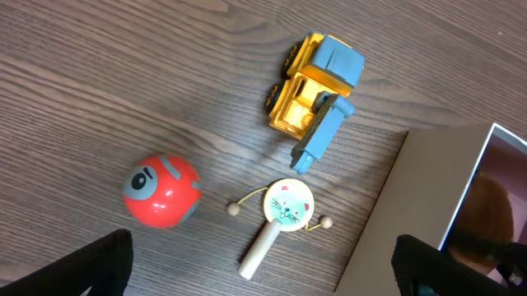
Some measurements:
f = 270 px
[request] Ranking the small wooden rattle drum near (284, 206) and the yellow toy truck near (317, 91) by distance from the camera, which comes out farther?
[reply] the small wooden rattle drum
[request] Say the depth of the red ball near (162, 189). A rough figure will do. Say it as you would aloud.
[reply] twenty centimetres
[request] Please work out how wide the red ball near (162, 189) is. A rough figure will do. Say it as you would aloud.
[reply] six centimetres
